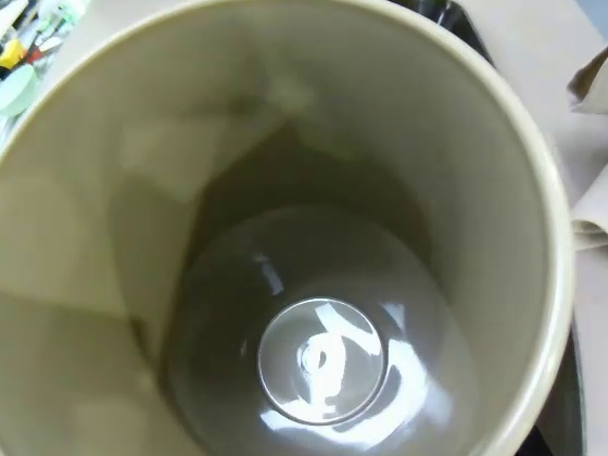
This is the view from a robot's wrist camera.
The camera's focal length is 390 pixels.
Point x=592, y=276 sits 17.7 cm from the camera.
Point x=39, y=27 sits 63.2 cm from the camera.
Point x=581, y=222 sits 18.9 cm from the camera.
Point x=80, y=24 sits 41.2 cm from the camera.
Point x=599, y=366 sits 15.6 cm from the camera.
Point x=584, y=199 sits 19.0 cm from the camera.
